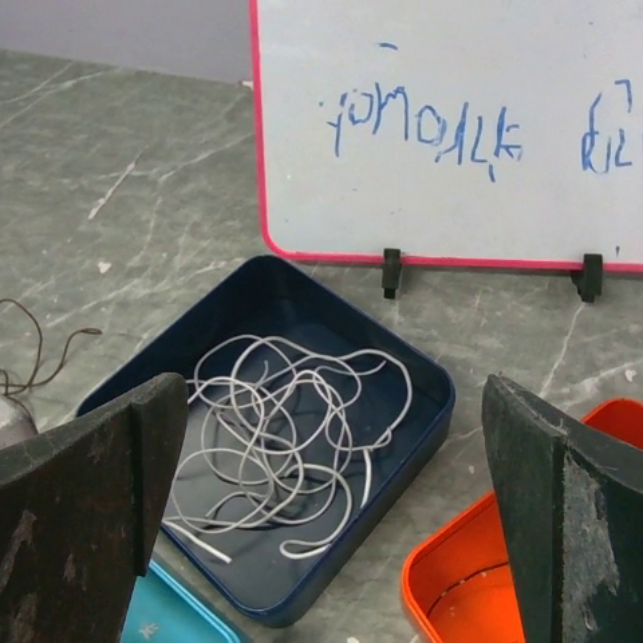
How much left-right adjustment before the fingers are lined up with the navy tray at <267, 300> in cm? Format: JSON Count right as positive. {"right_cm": -6.6}
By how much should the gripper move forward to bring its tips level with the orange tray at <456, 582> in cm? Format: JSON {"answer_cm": 2.1}
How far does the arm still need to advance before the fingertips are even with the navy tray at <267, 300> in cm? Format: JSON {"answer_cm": 23.2}
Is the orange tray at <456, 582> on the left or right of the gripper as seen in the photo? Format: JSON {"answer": "right"}
